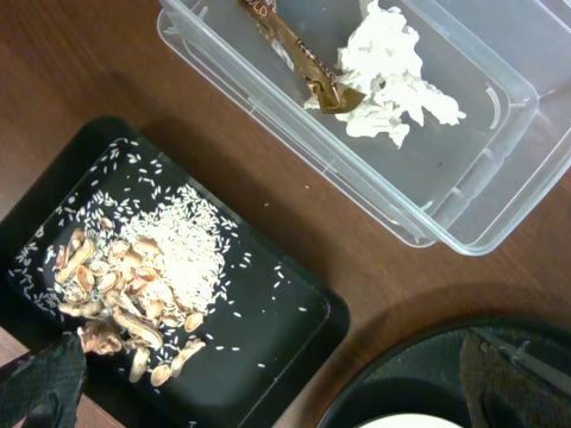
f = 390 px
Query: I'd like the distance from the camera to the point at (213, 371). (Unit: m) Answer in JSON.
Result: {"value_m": 0.341}
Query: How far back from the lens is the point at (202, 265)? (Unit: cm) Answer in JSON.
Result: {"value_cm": 34.2}
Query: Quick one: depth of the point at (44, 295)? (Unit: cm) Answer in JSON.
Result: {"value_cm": 33.2}
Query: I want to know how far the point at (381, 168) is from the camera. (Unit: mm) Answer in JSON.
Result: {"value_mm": 353}
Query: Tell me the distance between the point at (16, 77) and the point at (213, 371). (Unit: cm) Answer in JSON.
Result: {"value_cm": 31.9}
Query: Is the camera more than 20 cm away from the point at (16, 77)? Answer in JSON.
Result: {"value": true}
